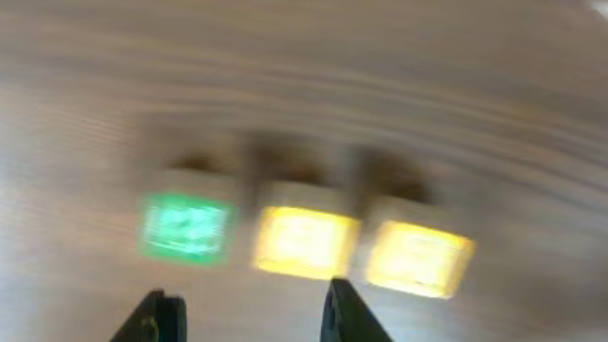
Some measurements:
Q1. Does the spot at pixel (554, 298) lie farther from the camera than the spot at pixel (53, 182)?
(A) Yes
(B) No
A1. (A)

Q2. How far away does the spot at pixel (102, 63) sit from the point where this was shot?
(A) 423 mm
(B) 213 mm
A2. (B)

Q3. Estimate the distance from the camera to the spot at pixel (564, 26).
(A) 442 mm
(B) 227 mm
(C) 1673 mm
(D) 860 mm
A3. (B)

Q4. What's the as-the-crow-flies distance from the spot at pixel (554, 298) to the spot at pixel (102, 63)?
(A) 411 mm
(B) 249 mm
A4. (B)

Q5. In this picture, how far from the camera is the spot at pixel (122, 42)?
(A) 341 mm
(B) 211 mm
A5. (B)

